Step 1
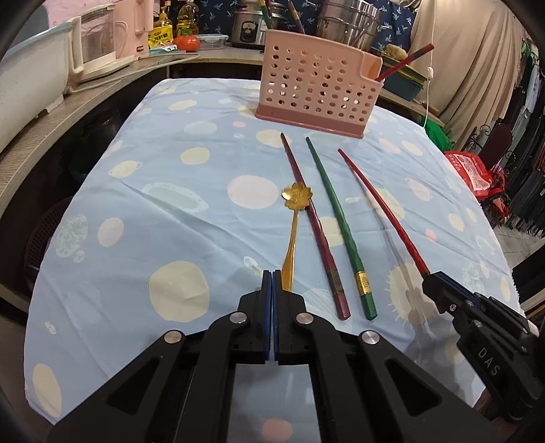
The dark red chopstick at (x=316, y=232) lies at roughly 0.182m from the camera.
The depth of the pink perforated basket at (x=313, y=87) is 0.258m.
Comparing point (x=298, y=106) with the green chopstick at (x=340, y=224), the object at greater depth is point (x=298, y=106).
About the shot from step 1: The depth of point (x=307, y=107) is 0.290m.
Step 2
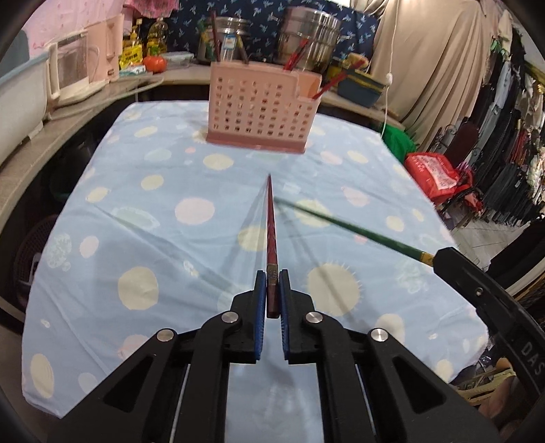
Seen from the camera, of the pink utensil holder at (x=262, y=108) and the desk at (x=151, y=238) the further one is the pink utensil holder.
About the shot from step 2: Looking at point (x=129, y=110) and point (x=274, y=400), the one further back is point (x=129, y=110).
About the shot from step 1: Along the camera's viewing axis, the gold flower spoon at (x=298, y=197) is 0.203m out.
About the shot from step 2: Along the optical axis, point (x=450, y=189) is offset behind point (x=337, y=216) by 0.570m.
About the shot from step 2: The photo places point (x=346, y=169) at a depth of 0.378m.
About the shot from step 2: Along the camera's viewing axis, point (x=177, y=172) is 0.282m out.
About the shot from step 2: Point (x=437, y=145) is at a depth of 1.017m.
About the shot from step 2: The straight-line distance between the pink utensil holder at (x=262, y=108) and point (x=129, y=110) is 0.384m.
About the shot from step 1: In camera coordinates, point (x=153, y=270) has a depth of 0.138m.
